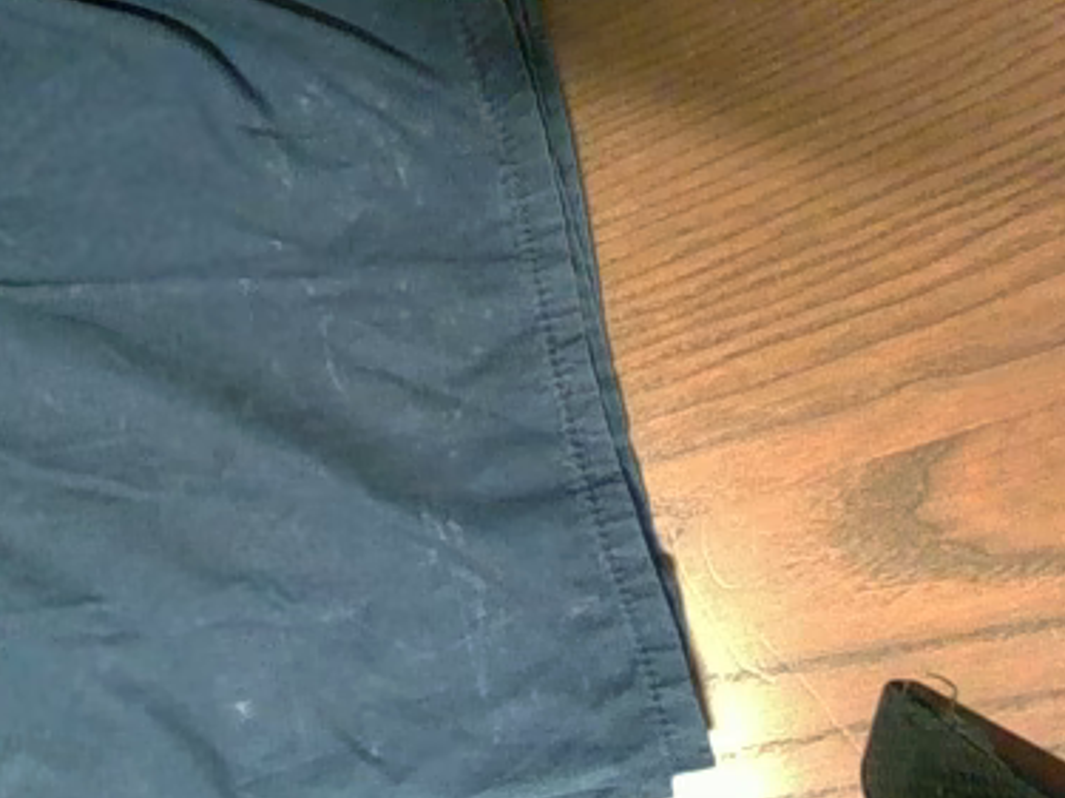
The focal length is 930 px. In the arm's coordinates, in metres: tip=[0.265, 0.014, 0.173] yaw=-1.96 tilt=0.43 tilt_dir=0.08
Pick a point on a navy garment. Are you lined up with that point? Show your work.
Navy garment: pixel (72, 404)
Spot straight below the gripper: (538, 504)
Offset right in the picture ≈ -0.156 m
Offset up in the picture ≈ 0.028 m
Picture right, in the arm's axes = (cos(yaw), sin(yaw)) = (cos(-1.96), sin(-1.96)) = (-0.379, -0.925)
Picture up, in the arm's axes = (-sin(yaw), cos(yaw)) = (0.925, -0.379)
Move = offset right × picture right + offset up × picture up = -0.156 × (-0.379, -0.925) + 0.028 × (0.925, -0.379) = (0.085, 0.134) m
New position = tip + move = (0.265, 0.014) + (0.085, 0.134) = (0.350, 0.148) m
Distance to move = √(0.085² + 0.134²) = 0.159 m
Lined up (within 0.02 m)? 0.159 ≥ 0.02, so no
